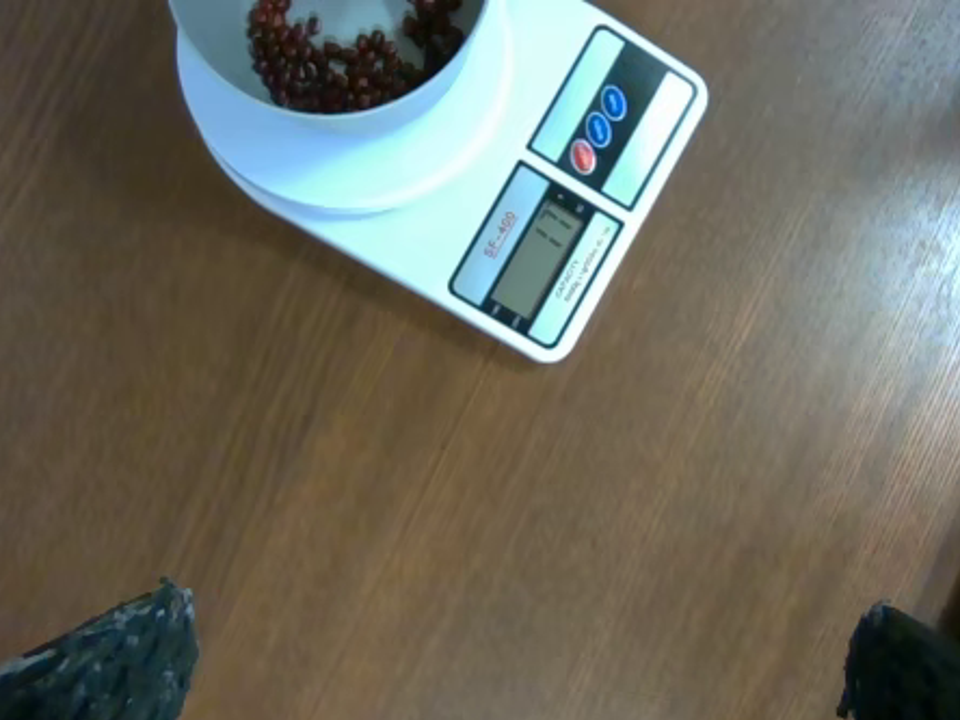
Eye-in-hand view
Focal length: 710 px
Left or right: which way must the jaws travel to line up with the scale @ x=485, y=202?
Answer: left
Left or right: which way must the jaws travel to line up with the bowl @ x=202, y=33?
Answer: left
Side offset from my fingertips to the display @ x=539, y=258?
Answer: right: 3 millimetres
how much further does the gripper need to advance to be level with the display @ x=539, y=258
Answer: 241 millimetres
Project the fingertip-to-bowl @ x=202, y=33 vector onto the approach axis: how long is it?
Answer: 221 millimetres
Report the bowl @ x=202, y=33's offset above or below the gripper's aim line in the gripper frame.
Answer: up: 78 millimetres
